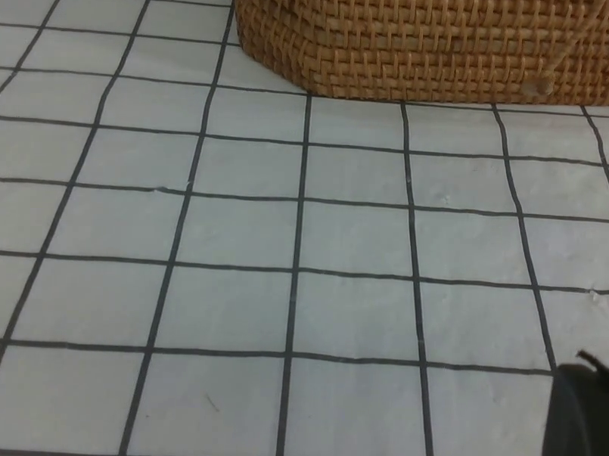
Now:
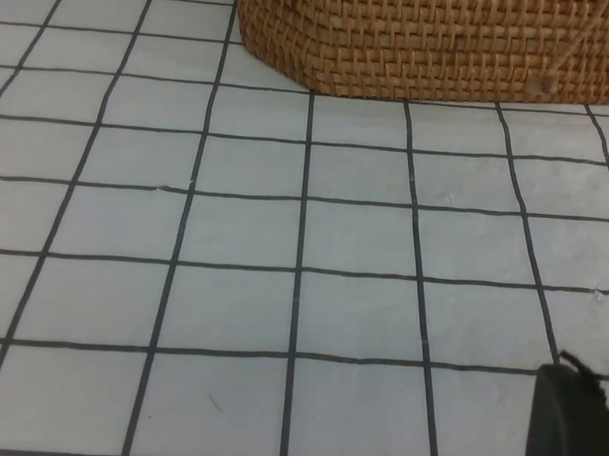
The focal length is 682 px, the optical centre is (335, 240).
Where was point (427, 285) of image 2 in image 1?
[423, 285]
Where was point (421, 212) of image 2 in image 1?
[417, 213]
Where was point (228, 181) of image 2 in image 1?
[225, 182]
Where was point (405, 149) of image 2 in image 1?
[402, 150]
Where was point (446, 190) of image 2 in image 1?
[443, 191]
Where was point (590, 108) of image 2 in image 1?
[586, 109]
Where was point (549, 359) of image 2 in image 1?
[544, 359]
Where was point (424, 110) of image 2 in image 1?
[421, 111]
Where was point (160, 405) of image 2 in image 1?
[157, 405]
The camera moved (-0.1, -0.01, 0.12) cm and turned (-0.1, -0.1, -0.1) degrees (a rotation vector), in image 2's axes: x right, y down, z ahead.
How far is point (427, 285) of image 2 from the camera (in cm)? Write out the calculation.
Same point in image 1: (423, 285)
Lens distortion: small
Corrected for the turn = (423, 285) rotated by (0.1, 0.1, 0.1) degrees = (424, 284)
Disparity in x = 424 - 427 = -3 px, too small to triangulate
Depth by eye ≈ 26.0 cm
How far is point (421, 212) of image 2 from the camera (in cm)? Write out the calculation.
Same point in image 1: (417, 213)
Lens distortion: small
Corrected for the turn = (417, 213) rotated by (0.1, 0.1, 0.1) degrees = (418, 212)
Disparity in x = 418 - 421 = -3 px, too small to triangulate
Depth by eye ≈ 28.7 cm
